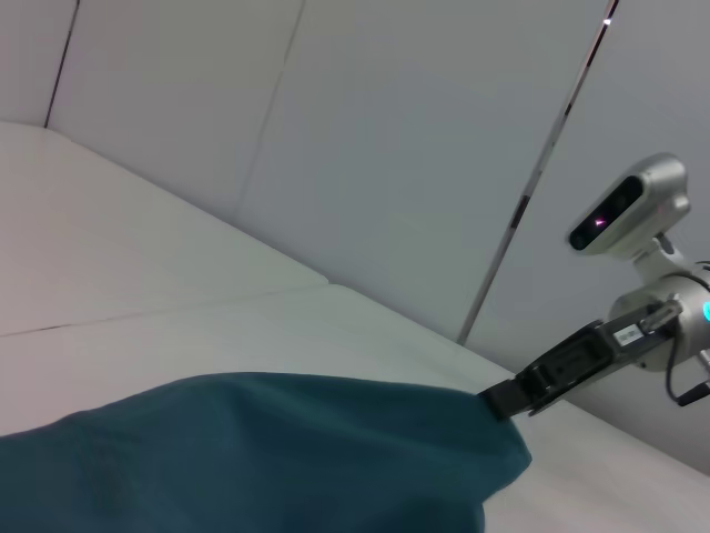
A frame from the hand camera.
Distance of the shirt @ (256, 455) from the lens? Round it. 16 inches
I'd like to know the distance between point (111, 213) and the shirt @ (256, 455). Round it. 20 inches
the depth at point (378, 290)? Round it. 35 inches
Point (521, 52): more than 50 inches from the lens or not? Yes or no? no
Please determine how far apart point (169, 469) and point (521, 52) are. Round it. 25 inches
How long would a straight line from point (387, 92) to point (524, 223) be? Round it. 9 inches
